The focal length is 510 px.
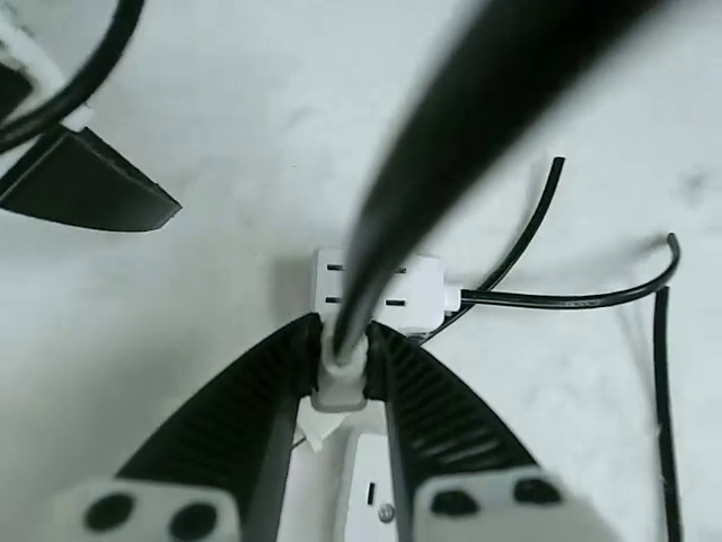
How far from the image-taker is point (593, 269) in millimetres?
224

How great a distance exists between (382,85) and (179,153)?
0.100 m

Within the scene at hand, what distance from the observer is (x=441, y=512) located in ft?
0.243

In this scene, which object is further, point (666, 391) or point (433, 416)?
point (666, 391)

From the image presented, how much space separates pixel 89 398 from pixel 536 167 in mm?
209

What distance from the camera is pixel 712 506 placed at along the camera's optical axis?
0.196 metres

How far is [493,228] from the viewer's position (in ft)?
0.742

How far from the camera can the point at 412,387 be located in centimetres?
10.7

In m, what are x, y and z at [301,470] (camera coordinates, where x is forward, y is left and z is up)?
(0.184, 0.019, -0.074)

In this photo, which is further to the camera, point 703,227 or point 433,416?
point 703,227

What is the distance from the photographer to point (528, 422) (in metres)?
0.199

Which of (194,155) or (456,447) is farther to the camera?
(194,155)

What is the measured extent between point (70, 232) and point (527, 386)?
0.630 ft

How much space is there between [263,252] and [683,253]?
0.187 m

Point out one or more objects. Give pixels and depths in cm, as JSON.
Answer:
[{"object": "white outlet socket", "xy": [421, 289], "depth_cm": 18.6}, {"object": "white two-prong plug", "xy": [336, 383], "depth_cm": 12.4}, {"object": "thin black lead", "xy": [565, 300], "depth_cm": 20.7}]

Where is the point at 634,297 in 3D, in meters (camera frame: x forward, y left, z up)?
(0.213, -0.116, -0.014)

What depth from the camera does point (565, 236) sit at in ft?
0.750

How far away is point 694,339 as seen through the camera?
0.717 ft
